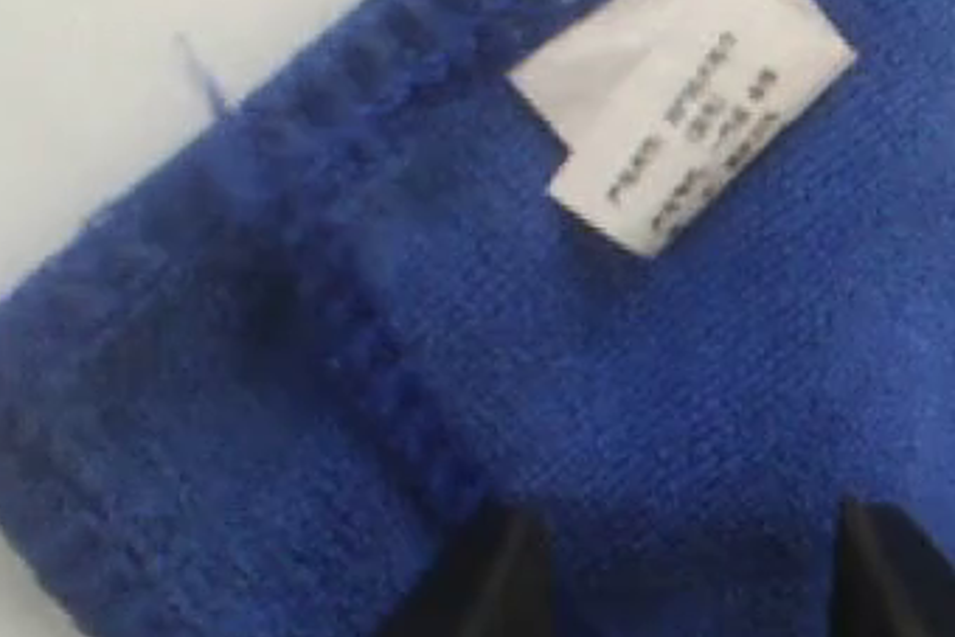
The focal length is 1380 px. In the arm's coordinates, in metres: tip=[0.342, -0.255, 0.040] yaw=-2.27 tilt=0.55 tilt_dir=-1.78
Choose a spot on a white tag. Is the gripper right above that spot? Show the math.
White tag: at (683, 79)
Spot straight below the gripper: (675, 598)
Error right in the picture ~ 0.001 m
Error up in the picture ~ 0.045 m
Picture right, in the arm's axes = (cos(yaw), sin(yaw)) = (cos(-2.27), sin(-2.27)) = (-0.644, -0.765)
Picture up, in the arm's axes = (-sin(yaw), cos(yaw)) = (0.765, -0.644)
Move = error right * picture right + error up * picture up = 0.001 * (-0.644, -0.765) + 0.045 * (0.765, -0.644) = (0.034, -0.030) m
New position = tip + move = (0.342, -0.255) + (0.034, -0.030) = (0.376, -0.285) m
Length of the move = sqrt(0.034**2 + (-0.030)**2) = 0.045 m
Lined up (within 0.02 m)? 0.045 >= 0.02, so no
